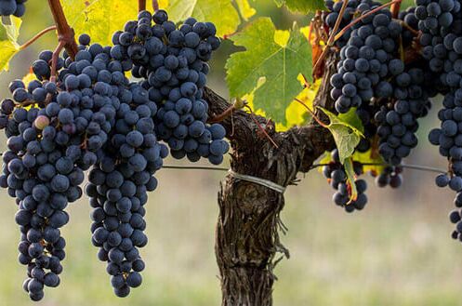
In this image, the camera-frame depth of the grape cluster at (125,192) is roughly thirty-seven inches.
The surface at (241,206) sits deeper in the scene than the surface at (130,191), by seven inches.
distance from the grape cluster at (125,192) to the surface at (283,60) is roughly eight inches
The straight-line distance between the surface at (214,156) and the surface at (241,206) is six inches.
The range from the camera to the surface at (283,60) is forty-one inches.
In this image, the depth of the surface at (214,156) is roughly thirty-eight inches.
